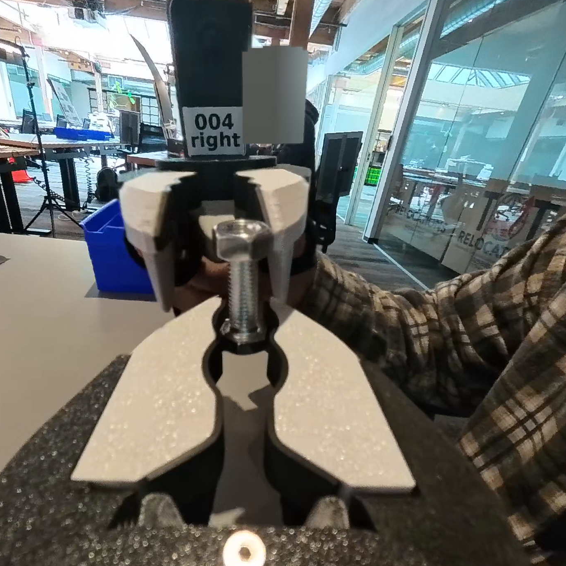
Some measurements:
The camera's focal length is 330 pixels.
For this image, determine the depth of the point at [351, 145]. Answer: 70.7 in
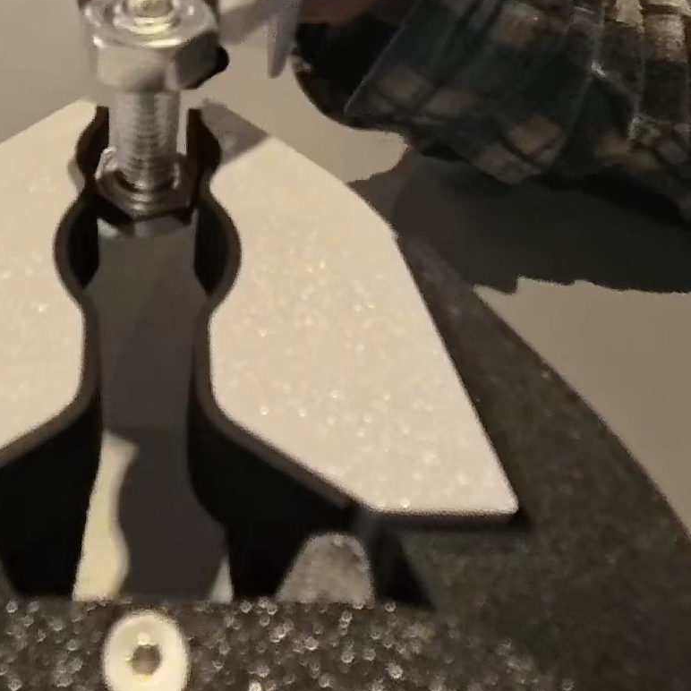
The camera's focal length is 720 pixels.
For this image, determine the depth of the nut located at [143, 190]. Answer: 4.2 in
